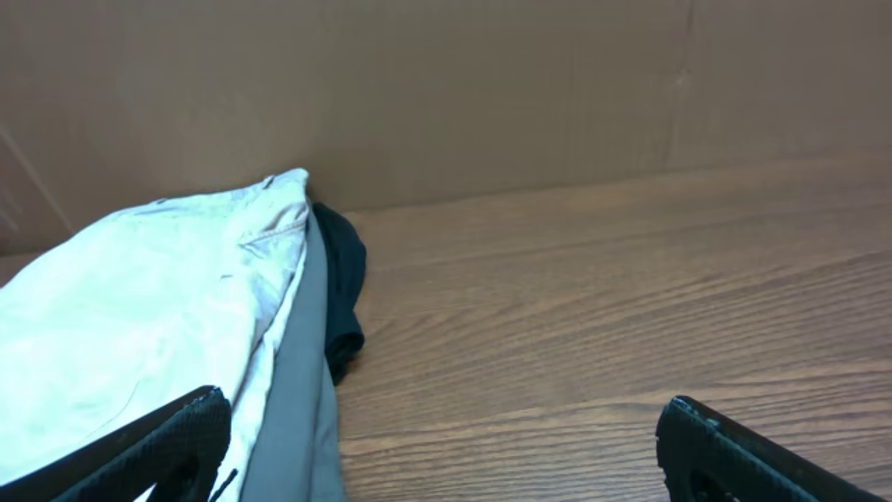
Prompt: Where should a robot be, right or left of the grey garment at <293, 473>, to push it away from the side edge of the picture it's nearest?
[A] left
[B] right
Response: A

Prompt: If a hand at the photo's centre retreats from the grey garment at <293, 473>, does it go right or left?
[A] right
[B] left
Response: A

